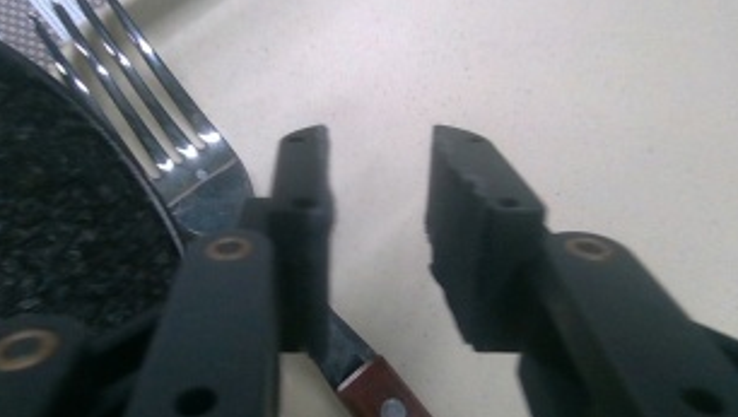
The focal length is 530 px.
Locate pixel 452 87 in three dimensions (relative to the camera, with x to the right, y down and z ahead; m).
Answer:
(0.023, -0.034, 0.148)

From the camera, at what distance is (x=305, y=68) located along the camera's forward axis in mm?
141

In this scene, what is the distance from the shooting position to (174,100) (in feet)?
0.431

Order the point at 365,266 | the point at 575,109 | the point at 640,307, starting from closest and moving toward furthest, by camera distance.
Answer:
1. the point at 640,307
2. the point at 365,266
3. the point at 575,109

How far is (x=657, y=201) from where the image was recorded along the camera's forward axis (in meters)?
0.154

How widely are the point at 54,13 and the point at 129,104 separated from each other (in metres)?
0.032

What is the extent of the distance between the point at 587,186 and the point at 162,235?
113 millimetres

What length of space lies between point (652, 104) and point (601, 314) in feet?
0.402

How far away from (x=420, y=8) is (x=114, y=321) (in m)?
0.115

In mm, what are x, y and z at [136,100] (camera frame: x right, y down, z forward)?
(-59, -27, 129)

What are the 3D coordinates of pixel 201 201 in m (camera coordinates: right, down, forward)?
(-0.039, -0.002, 0.120)

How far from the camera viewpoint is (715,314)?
0.149 meters

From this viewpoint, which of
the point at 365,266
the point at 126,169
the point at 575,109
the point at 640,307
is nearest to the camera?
the point at 640,307

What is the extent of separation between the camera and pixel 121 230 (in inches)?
4.14

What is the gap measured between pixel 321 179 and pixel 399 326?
0.055 metres

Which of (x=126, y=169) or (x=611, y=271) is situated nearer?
(x=611, y=271)

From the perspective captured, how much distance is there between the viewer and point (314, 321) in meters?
0.085

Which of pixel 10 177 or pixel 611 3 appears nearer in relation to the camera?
pixel 10 177

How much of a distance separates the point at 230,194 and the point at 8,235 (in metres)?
0.047

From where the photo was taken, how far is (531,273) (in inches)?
3.02

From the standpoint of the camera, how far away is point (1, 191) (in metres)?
0.105

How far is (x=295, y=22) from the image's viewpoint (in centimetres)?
14.4

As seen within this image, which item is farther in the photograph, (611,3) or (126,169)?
(611,3)
